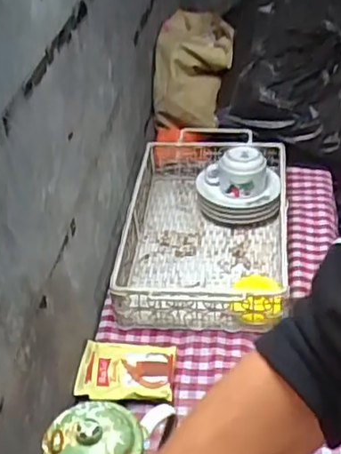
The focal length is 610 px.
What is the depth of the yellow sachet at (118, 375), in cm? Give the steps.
Edges: (78, 369), (174, 375)
Physical size ≈ 13.4 cm
Size in pixels = √((174 − 78)² + (375 − 369)²) = 96 px
Depth = focal length × physical size / size in pixels = 610 × 13.4 / 96 = 85.1 cm
